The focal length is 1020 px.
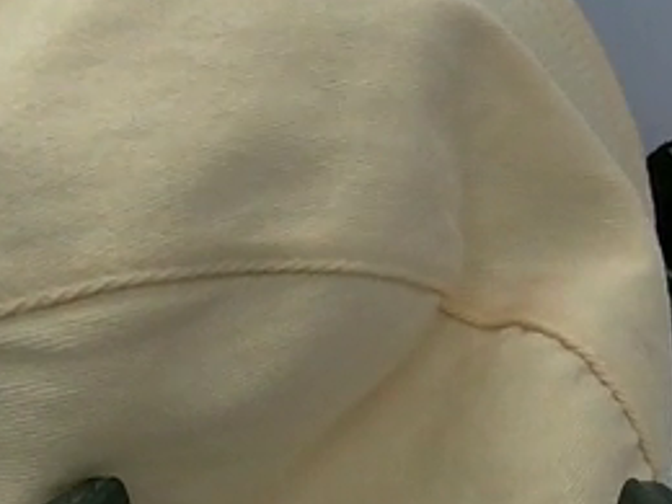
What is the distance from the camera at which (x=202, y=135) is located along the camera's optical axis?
0.478ft

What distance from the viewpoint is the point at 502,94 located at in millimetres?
169

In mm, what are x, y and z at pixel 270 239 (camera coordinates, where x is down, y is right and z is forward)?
(-2, -9, 145)

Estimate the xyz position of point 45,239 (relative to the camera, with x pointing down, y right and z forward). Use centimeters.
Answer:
(-0.2, -3.9, 14.1)

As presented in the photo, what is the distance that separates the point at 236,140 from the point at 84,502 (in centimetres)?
5.4

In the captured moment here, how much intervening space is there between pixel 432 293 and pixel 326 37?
0.139 ft

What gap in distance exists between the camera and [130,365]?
14.0 centimetres

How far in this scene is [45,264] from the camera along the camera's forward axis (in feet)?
0.459

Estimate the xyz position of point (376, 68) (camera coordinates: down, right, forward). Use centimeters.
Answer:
(-2.7, 0.6, 15.6)

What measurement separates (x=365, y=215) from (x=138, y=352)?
0.126 feet

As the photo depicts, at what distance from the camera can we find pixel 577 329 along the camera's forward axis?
0.164m

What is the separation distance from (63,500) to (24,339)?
22 mm

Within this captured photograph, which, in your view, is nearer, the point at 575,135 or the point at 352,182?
the point at 352,182

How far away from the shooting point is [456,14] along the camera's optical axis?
0.163 meters

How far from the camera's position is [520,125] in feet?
0.559

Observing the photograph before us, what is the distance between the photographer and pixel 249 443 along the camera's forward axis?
0.149 m

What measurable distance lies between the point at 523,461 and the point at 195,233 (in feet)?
0.203

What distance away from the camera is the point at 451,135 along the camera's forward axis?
165 mm

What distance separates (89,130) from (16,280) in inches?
0.91
